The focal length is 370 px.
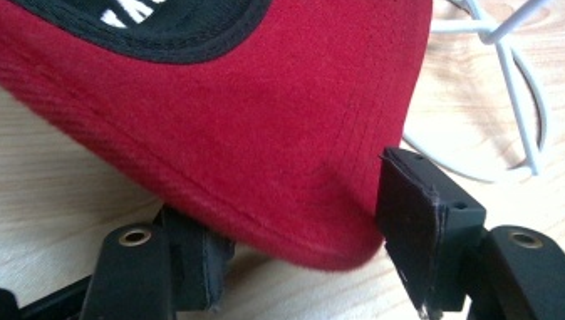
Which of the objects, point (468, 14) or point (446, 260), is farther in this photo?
point (468, 14)

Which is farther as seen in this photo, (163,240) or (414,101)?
(414,101)

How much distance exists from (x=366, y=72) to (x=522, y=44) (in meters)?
0.159

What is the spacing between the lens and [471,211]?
0.227 ft

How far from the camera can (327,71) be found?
148 mm

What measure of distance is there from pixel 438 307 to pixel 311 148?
2.23 inches

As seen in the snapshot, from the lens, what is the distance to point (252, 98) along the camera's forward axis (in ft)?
0.378

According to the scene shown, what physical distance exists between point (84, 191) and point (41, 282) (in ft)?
0.085

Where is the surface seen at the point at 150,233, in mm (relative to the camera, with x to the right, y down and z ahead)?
(-25, 14, 68)

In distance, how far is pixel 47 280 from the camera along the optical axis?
0.297ft

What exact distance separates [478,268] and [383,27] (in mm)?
142

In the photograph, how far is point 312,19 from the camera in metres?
0.165

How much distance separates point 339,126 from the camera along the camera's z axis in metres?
0.129

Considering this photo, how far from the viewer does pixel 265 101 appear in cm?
11.7

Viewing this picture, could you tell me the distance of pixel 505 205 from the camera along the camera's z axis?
171 mm

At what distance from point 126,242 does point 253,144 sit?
44mm

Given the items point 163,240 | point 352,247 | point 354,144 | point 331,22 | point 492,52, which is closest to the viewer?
point 163,240

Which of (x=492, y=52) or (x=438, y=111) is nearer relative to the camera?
(x=438, y=111)

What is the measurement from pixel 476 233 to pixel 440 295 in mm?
15

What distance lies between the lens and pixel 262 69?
0.127 m

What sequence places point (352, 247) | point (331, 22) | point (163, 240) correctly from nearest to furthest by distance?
point (163, 240)
point (352, 247)
point (331, 22)

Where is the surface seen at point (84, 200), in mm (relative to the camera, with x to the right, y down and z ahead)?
(-56, 11, 102)

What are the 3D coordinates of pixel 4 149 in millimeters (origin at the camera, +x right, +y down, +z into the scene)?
(-78, -3, 99)
